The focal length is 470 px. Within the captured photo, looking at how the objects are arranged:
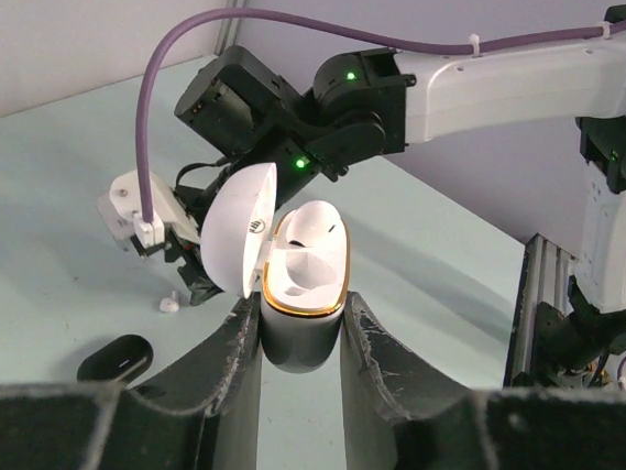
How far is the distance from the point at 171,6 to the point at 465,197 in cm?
63.1

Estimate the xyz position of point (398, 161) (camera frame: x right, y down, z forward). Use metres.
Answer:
(0.172, -0.148, 0.956)

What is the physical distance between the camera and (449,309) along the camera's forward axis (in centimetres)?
65.2

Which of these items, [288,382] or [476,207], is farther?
[476,207]

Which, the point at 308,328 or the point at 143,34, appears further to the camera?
the point at 143,34

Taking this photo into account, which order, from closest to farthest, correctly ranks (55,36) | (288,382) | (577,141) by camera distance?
(288,382) → (55,36) → (577,141)

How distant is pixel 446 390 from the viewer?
0.075m

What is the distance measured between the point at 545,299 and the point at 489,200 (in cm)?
23.7

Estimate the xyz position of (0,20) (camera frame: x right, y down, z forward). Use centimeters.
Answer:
(-35.1, -24.1, 52.8)

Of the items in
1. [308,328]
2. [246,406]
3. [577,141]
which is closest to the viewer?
[246,406]

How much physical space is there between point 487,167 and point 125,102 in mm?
638

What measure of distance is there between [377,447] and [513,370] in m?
0.620

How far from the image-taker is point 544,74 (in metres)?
0.347

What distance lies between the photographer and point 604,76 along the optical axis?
0.350 meters

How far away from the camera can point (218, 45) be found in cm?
96.8

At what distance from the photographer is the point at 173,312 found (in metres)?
0.479

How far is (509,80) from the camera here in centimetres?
34.8

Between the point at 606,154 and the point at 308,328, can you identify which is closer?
the point at 308,328

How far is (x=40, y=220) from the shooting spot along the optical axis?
19.62 inches

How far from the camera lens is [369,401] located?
0.241 feet

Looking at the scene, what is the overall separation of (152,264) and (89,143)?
0.716 feet

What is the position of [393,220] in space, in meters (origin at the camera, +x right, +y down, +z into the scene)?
(0.128, -0.023, 0.760)

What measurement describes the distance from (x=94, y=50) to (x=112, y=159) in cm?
18.5
